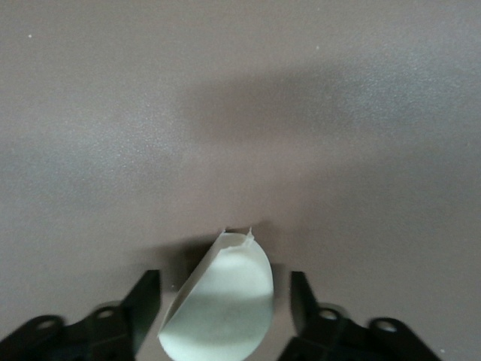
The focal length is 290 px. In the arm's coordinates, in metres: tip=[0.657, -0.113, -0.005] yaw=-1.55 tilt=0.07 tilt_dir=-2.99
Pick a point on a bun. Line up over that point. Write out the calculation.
Bun: pixel (222, 301)
Going straight down, the gripper lands at: (224, 293)
Error right in the image: about 0.000 m
Error up in the image: about 0.012 m (measured parallel to the ground, though from here the point appears below the landing spot)
Image right, in the arm's axes = (cos(yaw), sin(yaw)) = (cos(-1.55), sin(-1.55)) = (0.021, -1.000)
Image up, in the arm's axes = (-sin(yaw), cos(yaw)) = (1.000, 0.021)
Move = error right * image right + error up * image up = 0.000 * (0.021, -1.000) + 0.012 * (1.000, 0.021) = (0.012, 0.000) m
New position = tip + move = (0.657, -0.113) + (0.012, 0.000) = (0.669, -0.113) m
Length of the move = sqrt(0.012^2 + 0.000^2) = 0.012 m
Lined up before moving (within 0.02 m)? 0.012 < 0.02, so yes
